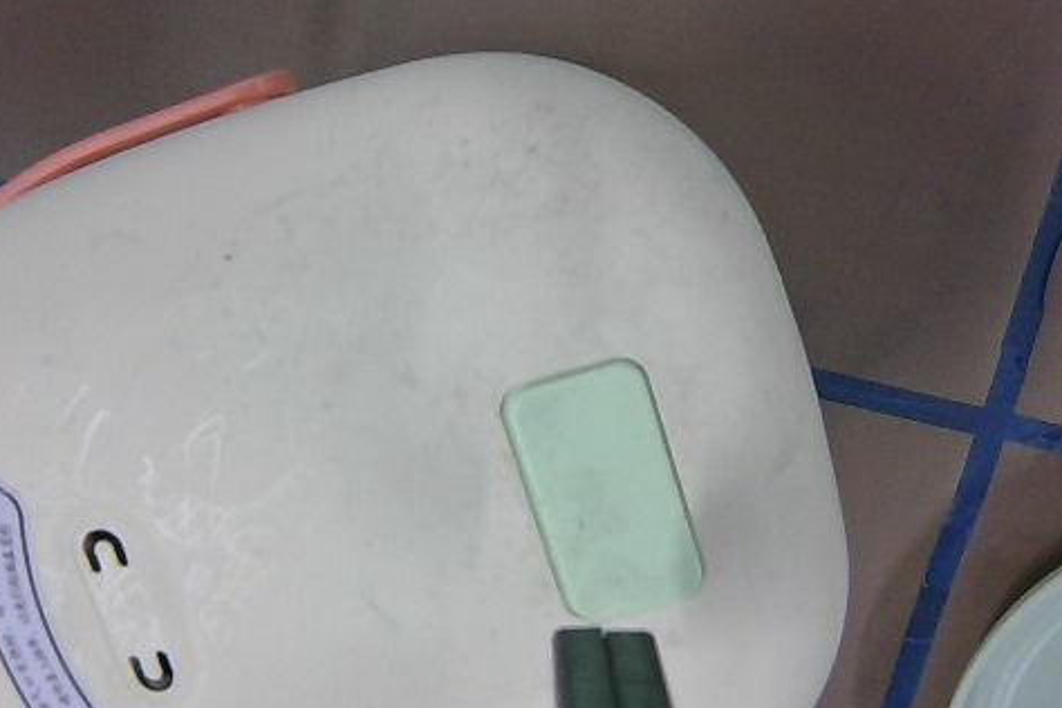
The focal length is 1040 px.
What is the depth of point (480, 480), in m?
0.183
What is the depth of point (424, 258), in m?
0.178
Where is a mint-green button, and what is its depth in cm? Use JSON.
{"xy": [583, 429], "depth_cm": 17.9}
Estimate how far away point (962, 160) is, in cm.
33.9
